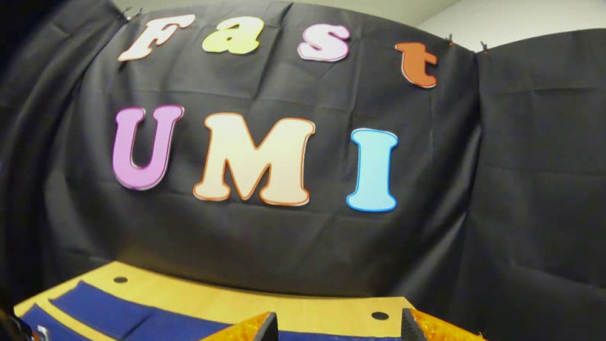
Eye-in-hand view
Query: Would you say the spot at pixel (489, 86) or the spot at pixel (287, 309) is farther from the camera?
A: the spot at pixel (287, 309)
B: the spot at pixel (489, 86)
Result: B
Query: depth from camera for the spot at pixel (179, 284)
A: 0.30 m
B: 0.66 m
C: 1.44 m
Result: B
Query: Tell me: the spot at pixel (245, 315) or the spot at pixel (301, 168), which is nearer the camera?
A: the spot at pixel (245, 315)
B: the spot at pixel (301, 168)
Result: A
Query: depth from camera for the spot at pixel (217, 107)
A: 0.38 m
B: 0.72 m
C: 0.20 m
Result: B
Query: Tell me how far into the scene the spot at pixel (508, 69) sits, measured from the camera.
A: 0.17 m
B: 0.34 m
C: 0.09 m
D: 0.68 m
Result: D
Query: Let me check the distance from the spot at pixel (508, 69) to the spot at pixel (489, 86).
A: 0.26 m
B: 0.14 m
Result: B
